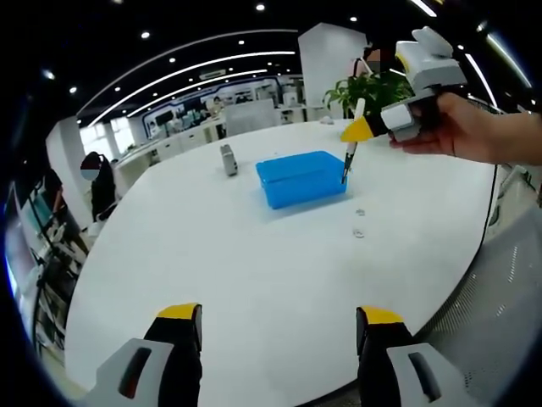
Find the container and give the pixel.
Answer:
(301, 178)

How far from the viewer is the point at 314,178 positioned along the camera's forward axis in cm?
30.8

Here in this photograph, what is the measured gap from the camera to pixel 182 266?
246 millimetres

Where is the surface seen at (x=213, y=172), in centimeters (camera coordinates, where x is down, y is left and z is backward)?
(-15.5, 21.6, -53.2)

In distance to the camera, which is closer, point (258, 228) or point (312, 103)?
point (258, 228)

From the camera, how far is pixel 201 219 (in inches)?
13.35

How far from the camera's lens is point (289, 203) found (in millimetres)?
325

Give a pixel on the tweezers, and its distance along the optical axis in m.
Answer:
(349, 156), 0.209 m

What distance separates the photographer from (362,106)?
0.558 ft

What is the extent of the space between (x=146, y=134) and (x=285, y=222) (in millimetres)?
6132

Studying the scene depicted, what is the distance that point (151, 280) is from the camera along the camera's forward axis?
0.227 m

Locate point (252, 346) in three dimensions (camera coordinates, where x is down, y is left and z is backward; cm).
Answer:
(13.1, 2.9, -15.1)

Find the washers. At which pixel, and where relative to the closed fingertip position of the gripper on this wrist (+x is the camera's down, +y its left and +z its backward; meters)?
[357, 231], offset (-0.041, -0.115, -0.144)

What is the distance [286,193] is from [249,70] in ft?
18.940

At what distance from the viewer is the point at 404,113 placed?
11.9cm

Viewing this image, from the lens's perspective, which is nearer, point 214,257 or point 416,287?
point 416,287

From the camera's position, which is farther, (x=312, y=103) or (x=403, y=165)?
(x=312, y=103)

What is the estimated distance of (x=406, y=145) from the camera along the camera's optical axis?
167 millimetres

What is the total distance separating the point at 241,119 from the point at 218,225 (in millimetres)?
1506

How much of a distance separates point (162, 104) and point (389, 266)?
6237 millimetres
